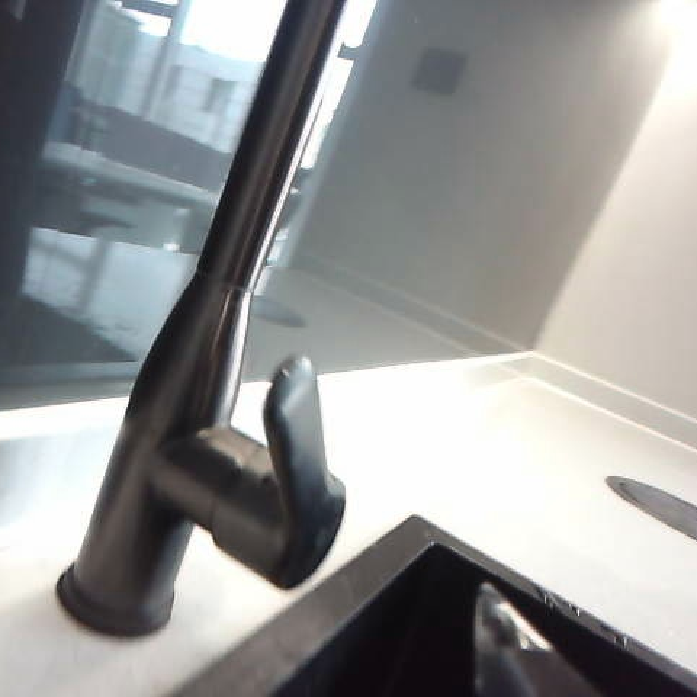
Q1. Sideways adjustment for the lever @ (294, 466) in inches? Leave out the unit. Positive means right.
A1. +0.5

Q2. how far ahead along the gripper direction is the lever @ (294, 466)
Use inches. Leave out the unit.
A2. 3.2

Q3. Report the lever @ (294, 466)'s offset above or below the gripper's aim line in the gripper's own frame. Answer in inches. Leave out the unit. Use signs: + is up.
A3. -1.5

